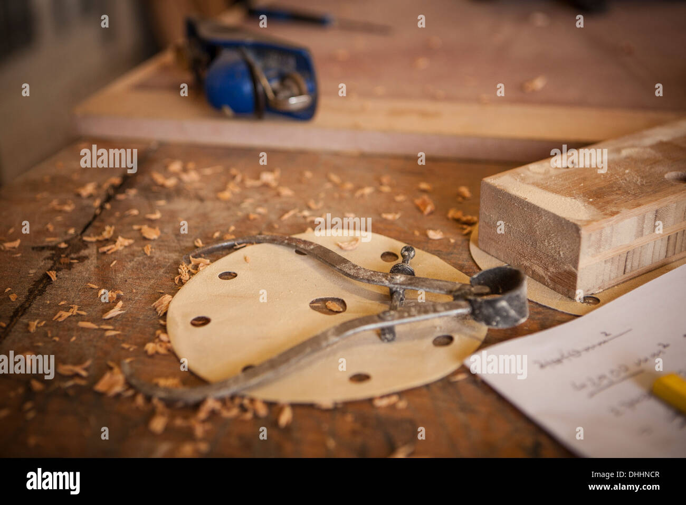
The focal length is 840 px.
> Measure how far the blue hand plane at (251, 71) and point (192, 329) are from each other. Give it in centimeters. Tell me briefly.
Taking depth into account, the blue hand plane at (251, 71) and point (192, 329) are 24.8 cm apart.
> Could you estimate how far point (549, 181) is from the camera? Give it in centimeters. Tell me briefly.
Looking through the camera, point (549, 181) is about 43.3 cm away.
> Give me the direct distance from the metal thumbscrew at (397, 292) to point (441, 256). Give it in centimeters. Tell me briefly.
Going straight from the metal thumbscrew at (397, 292) to point (441, 256) covers 6.8 cm.
